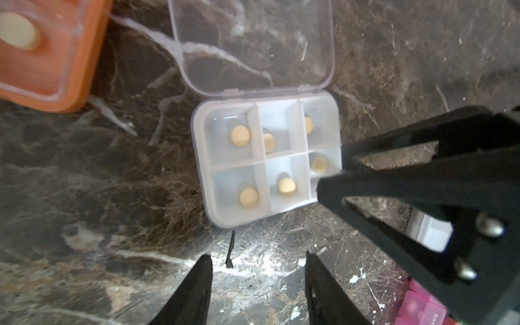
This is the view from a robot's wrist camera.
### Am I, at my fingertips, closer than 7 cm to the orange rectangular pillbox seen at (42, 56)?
no

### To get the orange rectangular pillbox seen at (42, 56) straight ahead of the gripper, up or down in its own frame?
up

